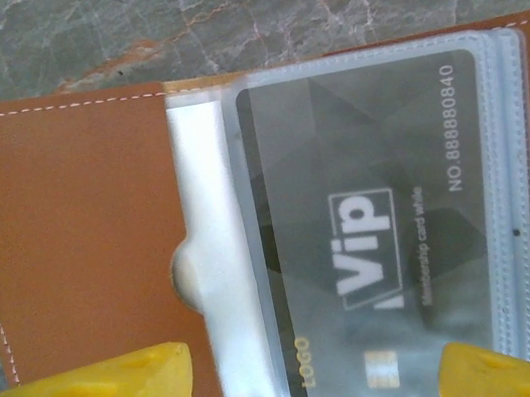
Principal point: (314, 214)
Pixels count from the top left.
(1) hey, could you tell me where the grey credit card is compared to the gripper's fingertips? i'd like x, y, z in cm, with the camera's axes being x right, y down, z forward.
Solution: (1.0, -4.8, -0.6)
